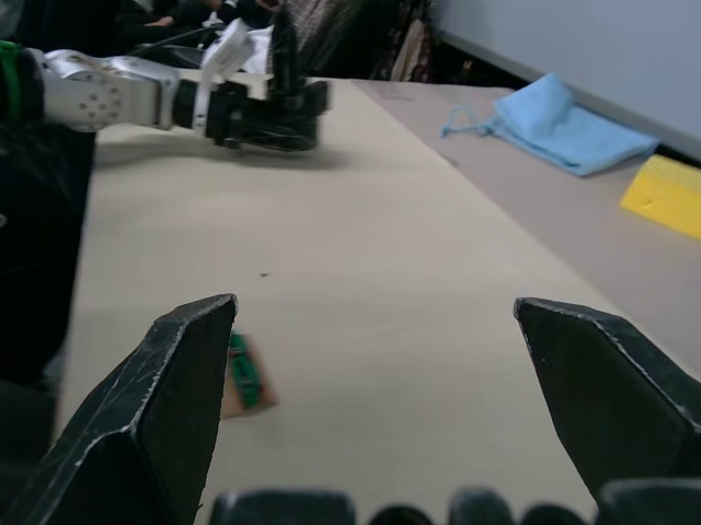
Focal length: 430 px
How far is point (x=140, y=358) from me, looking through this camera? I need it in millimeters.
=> I'd estimate 67 mm.
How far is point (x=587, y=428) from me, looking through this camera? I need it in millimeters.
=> I'd estimate 79 mm.
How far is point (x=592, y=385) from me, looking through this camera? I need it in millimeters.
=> I'd estimate 77 mm.
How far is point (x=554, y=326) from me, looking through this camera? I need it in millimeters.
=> I'd estimate 86 mm.
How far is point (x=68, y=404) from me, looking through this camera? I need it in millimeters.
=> I'd estimate 202 mm.
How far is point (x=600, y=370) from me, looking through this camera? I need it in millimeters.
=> I'd estimate 74 mm.
